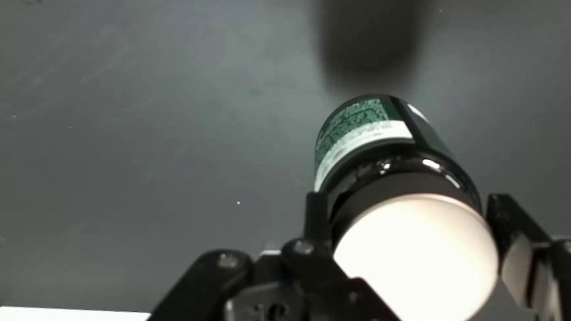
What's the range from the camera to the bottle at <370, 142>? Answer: around 17.7 centimeters
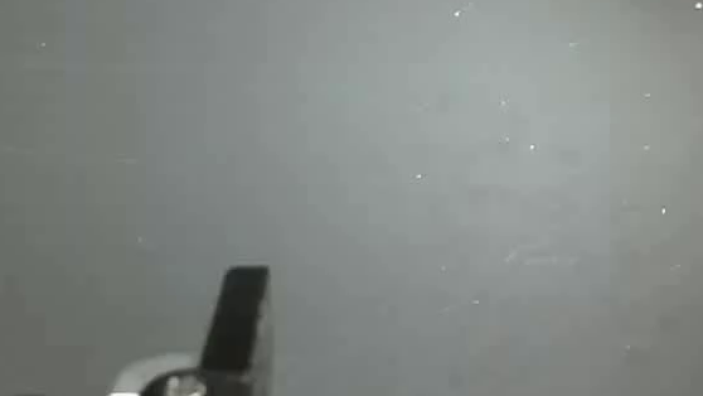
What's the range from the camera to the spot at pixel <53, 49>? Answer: around 53.4 centimeters
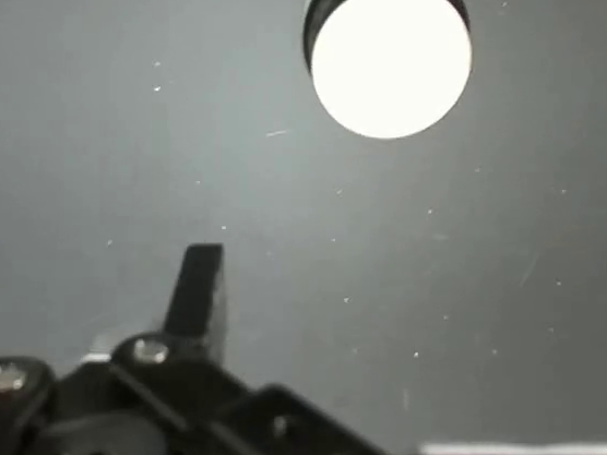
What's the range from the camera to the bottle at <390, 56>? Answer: around 27.1 centimeters
